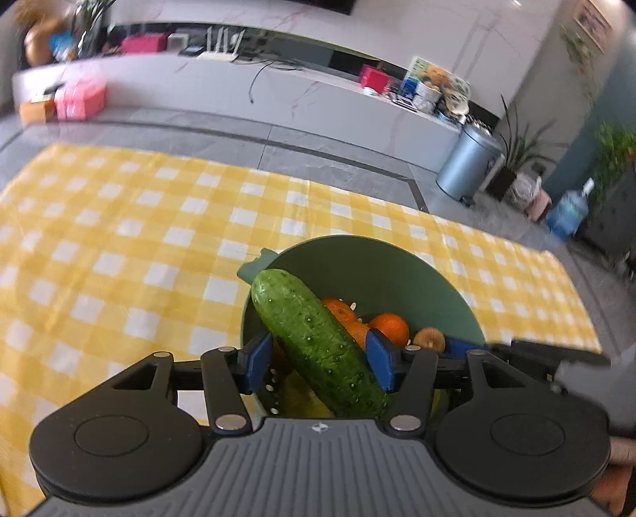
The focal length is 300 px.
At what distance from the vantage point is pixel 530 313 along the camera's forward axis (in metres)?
0.39

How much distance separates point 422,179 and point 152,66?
1.57 meters

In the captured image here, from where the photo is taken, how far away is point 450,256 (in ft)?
1.35

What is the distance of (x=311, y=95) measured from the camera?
1.29 metres

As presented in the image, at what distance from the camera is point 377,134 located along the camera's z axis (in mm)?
1447

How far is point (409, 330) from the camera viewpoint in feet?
0.91

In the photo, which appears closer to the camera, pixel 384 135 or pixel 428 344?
pixel 428 344

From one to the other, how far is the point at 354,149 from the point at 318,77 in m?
0.43

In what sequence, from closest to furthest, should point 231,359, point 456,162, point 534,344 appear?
point 231,359 → point 534,344 → point 456,162

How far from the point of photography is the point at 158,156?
1.223 feet

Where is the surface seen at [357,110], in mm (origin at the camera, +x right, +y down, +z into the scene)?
(197, -787, 1352)

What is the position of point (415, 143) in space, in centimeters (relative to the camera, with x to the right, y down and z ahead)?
(52.9, -67.1, 147.1)

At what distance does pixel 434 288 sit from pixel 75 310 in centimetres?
33.5

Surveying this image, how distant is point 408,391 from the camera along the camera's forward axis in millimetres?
74

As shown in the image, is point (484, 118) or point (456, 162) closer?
point (456, 162)

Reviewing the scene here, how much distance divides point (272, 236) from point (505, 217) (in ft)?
5.76

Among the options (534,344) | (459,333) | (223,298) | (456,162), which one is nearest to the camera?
(534,344)

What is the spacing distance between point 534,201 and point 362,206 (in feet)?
6.40

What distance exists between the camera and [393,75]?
4.671 ft

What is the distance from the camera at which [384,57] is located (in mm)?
1317

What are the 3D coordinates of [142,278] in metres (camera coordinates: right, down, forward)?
(-0.170, 0.013, 0.249)

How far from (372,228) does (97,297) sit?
13.43 inches

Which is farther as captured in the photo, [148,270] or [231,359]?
[148,270]
